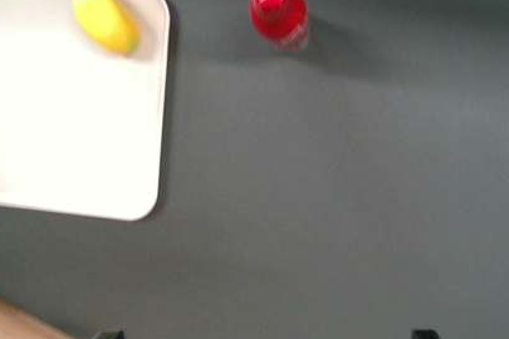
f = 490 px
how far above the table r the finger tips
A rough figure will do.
Approx. 0.41 meters
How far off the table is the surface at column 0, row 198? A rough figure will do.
Approx. 0.00 meters
